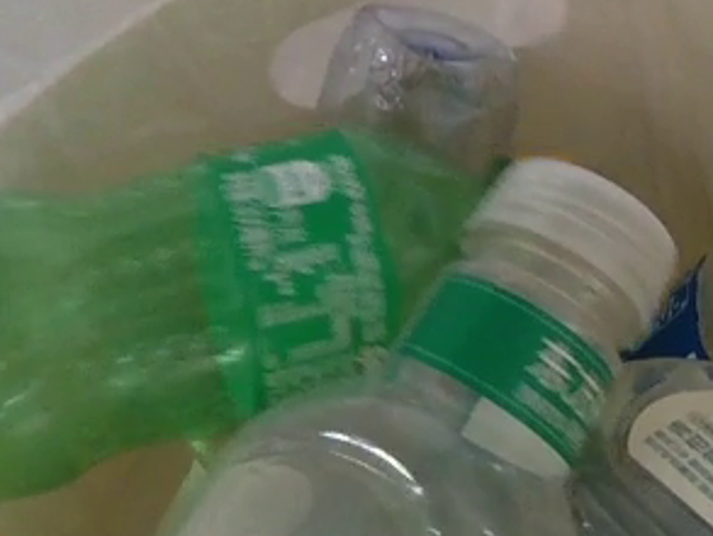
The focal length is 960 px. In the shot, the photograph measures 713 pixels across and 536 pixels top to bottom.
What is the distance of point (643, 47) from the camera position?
0.26 m

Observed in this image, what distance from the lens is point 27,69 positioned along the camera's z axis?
44.6 centimetres

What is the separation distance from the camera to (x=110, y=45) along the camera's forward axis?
25.2 centimetres

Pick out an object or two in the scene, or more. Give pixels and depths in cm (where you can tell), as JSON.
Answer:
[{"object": "white cap", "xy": [577, 220], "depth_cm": 16.8}, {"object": "crumpled green bottle", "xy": [139, 293]}]

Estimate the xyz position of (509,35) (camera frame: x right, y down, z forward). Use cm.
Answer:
(4.4, -6.7, 27.0)

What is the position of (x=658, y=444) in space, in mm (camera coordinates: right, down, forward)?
(58, 34, 183)

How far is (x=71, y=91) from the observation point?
249 millimetres

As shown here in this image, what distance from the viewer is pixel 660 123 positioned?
10.69 inches

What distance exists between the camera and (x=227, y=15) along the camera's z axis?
259 millimetres

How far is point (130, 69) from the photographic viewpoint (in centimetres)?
25.4

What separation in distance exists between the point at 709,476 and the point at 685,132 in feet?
0.41

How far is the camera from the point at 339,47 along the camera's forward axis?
0.27 metres

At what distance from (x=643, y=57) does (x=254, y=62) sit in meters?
0.11

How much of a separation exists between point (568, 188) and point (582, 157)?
0.13 metres
